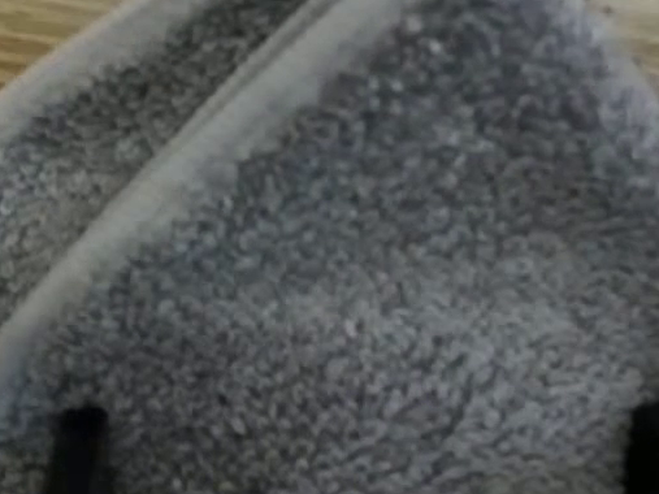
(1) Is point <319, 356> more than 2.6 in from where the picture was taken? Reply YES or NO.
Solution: YES
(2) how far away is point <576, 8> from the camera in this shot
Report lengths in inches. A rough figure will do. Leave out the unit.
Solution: 6
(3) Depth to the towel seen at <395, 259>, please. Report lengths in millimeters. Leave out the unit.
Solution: 155
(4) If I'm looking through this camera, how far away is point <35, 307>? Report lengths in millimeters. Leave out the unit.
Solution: 147
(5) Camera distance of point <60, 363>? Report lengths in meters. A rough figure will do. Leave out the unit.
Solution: 0.15
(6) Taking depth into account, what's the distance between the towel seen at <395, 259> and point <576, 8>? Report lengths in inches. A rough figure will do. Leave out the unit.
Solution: 2
